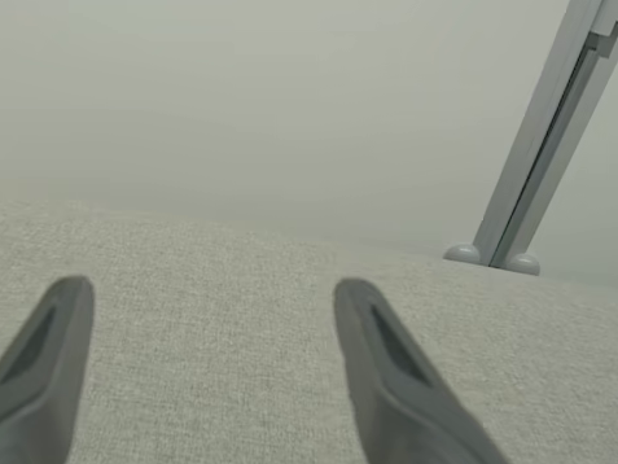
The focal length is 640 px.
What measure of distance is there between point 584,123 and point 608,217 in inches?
4.74

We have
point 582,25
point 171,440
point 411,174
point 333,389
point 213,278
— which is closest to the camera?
point 171,440

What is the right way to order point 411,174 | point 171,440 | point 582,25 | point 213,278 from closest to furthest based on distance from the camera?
point 171,440 → point 213,278 → point 582,25 → point 411,174

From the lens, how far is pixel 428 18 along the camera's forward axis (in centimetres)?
65.1

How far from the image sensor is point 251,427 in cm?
26.1

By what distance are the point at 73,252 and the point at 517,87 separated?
506 mm

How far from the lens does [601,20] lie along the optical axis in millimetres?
662

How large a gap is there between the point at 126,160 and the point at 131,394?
1.644 ft

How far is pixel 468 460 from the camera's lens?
2.82 inches

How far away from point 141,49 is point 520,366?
502 millimetres

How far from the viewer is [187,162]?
721 millimetres

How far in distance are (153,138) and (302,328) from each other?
1.440 feet

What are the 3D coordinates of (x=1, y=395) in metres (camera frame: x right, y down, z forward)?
(-0.037, 0.020, 0.073)

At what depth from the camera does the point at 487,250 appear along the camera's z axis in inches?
30.84

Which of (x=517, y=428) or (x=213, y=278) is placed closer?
(x=517, y=428)

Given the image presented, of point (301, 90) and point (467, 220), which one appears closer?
point (301, 90)

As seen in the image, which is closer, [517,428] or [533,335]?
[517,428]

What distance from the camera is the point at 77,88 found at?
0.681 metres

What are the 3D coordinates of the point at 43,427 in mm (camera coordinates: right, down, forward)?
(-32, 24, 73)

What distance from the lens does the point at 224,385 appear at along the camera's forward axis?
0.916 ft

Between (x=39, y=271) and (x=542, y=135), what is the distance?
56.4 cm

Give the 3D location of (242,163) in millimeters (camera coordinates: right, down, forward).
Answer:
(-76, -78, 722)

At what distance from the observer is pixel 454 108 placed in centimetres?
69.6
